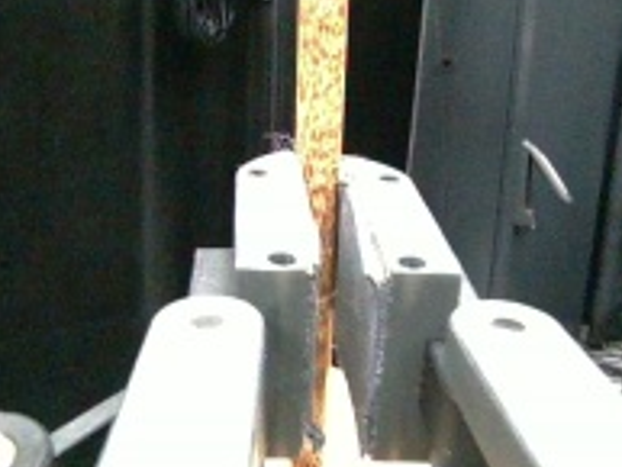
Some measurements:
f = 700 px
Query: Given the surface at <30, 149> and the surface at <546, 62>, return the one closer to the camera. Answer in a sentence.
Result: Of the surface at <30, 149> and the surface at <546, 62>, the lower depth value goes to the surface at <30, 149>.
Query: How far off is the surface at <359, 24> from whoever took this picture? (Unit: m) Roughly is fine. Answer in a sentence.
Result: The surface at <359, 24> appears at a camera distance of 1.4 m.
Query: For this image, determine the depth of the surface at <278, 14>. (Unit: m) Roughly is fine. Answer in a sentence.
Result: The surface at <278, 14> is at a depth of 1.4 m.
Query: How far away from the viewer does the surface at <285, 75> sit? (Unit: m) Roughly is fine. Answer in a sentence.
Result: The surface at <285, 75> is at a depth of 1.5 m.
Query: What depth does the camera see the surface at <124, 317> at? (Unit: m) Roughly is fine. Answer in a sentence.
Result: The camera sees the surface at <124, 317> at a depth of 1.4 m.
Query: Please tell me the depth of the surface at <526, 98> as seen from the camera. (Unit: m) Roughly is fine. Answer in a sentence.
Result: From the lens, the surface at <526, 98> is about 1.5 m away.
